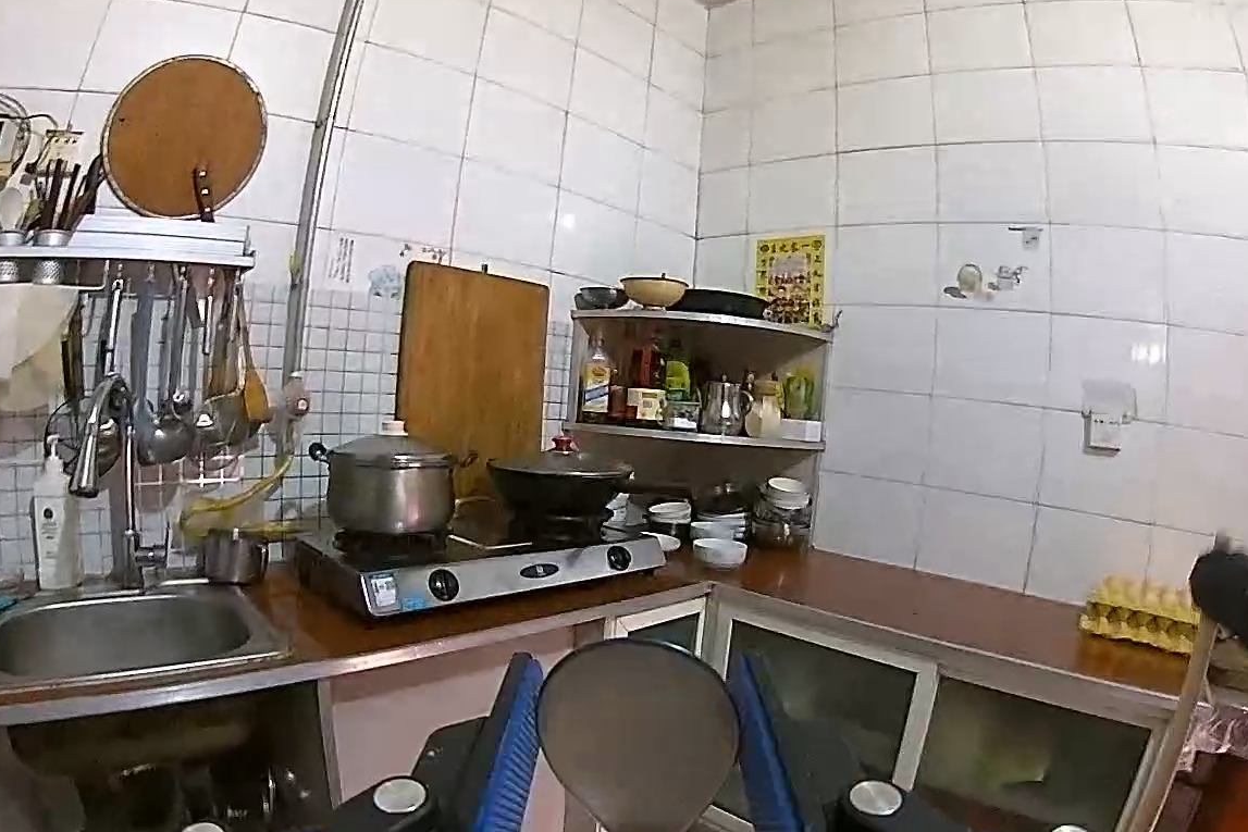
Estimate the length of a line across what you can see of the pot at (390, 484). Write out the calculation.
True span ≈ 18.3 cm
Edge pixels: (378, 435), (409, 534)
Apparent span = √((409 - 378)² + (534 - 435)²) = 104 px
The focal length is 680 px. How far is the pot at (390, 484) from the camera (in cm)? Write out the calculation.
Distance from the camera = focal length × true span / apparent span = 680 × 18.3 / 104 = 119.7 cm
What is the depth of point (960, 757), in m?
1.161
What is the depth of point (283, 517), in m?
1.320
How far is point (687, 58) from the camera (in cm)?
202.3
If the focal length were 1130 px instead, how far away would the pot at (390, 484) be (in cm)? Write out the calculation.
Distance from the camera = focal length × true span / apparent span = 1130 × 18.3 / 104 = 198.8 cm
